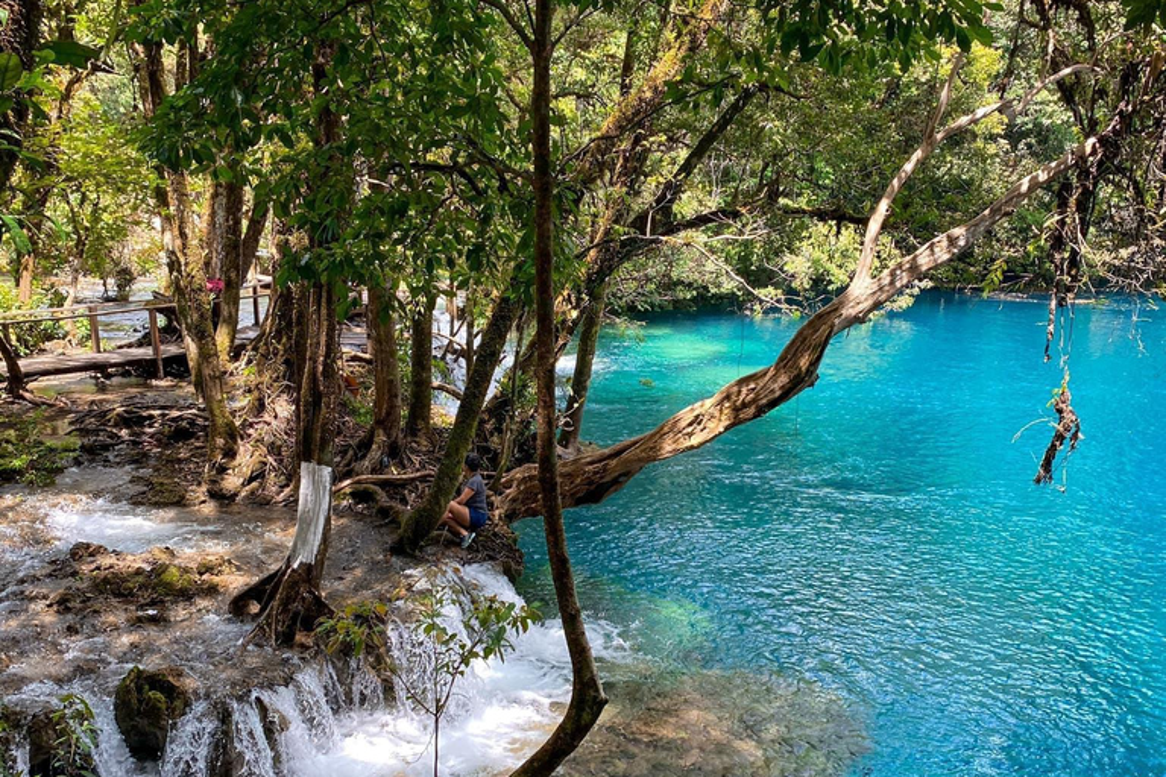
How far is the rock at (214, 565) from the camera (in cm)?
748.4
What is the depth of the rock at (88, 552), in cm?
750.8
